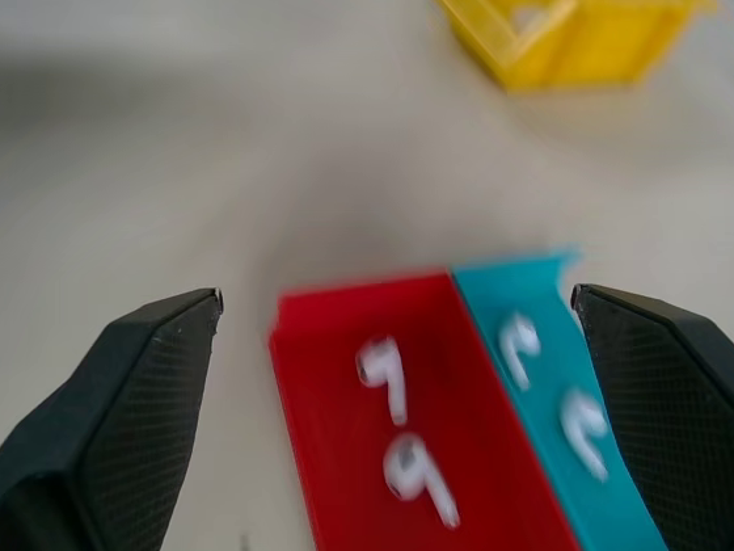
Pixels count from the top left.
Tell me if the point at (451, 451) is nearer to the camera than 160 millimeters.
no
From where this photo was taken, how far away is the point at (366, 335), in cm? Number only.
23
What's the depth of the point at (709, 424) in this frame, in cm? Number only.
6
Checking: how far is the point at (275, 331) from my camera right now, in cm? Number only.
22
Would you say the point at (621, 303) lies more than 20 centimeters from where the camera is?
no
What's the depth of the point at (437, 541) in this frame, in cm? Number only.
18
